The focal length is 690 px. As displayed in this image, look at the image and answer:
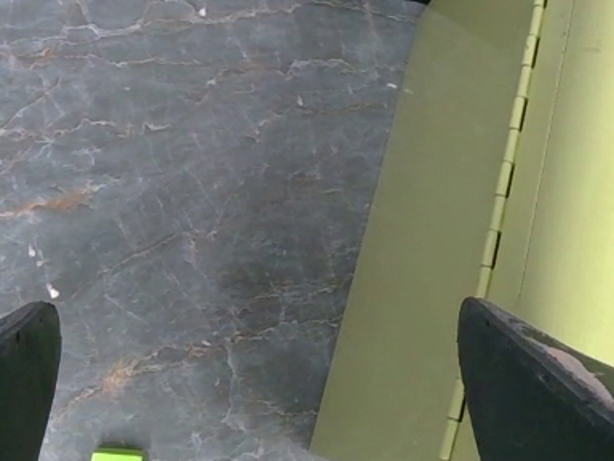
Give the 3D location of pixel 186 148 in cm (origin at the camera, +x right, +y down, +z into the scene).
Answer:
(-7.0, -4.7, 39.2)

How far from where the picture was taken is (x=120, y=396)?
0.36 m

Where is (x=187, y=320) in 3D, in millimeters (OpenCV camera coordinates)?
(-65, 49, 372)

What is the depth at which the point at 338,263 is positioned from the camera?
15.67 inches

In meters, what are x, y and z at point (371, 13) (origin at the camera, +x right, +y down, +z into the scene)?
(0.040, -0.136, 0.438)

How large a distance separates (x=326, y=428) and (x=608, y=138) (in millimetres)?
202

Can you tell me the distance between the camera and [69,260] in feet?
1.20

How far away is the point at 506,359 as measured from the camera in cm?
12.1

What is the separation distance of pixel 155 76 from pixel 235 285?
0.13 meters

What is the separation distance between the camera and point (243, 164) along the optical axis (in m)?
0.40

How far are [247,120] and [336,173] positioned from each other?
6.1 cm

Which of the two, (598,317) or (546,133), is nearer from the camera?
(598,317)

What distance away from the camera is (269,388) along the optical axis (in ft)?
1.23

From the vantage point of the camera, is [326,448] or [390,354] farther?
[326,448]

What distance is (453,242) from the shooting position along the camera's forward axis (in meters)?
0.26

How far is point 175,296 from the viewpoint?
37.3 cm

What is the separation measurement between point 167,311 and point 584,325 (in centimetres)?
23.1

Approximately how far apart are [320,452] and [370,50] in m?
0.24

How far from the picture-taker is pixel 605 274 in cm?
20.4

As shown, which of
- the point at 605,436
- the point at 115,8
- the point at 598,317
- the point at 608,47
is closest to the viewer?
the point at 605,436

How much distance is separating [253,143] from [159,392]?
0.492 feet

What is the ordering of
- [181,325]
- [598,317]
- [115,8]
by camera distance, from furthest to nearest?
1. [115,8]
2. [181,325]
3. [598,317]

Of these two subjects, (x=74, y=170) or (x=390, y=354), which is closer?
(x=390, y=354)
